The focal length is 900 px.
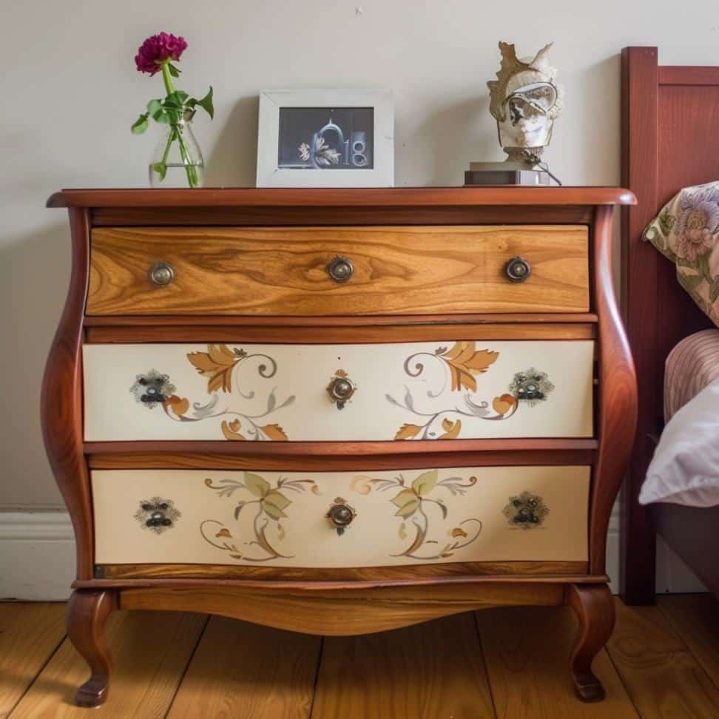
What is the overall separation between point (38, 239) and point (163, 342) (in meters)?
0.61

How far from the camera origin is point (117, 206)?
1308 millimetres

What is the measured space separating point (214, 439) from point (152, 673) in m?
0.48

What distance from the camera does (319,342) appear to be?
1328 millimetres

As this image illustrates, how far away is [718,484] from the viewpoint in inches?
39.6

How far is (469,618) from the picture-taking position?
5.73 feet

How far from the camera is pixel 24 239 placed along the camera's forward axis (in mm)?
1793

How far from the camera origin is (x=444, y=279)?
132 centimetres

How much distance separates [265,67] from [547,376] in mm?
855

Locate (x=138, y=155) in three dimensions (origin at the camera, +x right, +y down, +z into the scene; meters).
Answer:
(-0.43, -0.40, 1.76)

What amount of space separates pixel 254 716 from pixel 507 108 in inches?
43.7

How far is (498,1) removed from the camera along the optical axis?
174cm

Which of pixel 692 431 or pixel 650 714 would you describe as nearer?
pixel 692 431

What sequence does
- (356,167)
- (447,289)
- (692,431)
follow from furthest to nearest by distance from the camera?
(356,167), (447,289), (692,431)

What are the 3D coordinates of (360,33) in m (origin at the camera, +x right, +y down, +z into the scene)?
(0.00, -0.63, 1.74)

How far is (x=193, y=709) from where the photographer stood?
143 cm

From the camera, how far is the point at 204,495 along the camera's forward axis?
1.37 m

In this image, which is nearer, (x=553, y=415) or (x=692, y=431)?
(x=692, y=431)

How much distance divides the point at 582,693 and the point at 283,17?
1329 mm

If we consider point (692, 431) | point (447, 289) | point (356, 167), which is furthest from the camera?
point (356, 167)

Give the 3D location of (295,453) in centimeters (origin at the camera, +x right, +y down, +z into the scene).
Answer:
(-9, 14, 133)

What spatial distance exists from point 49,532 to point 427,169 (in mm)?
1057

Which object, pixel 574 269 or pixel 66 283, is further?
pixel 66 283
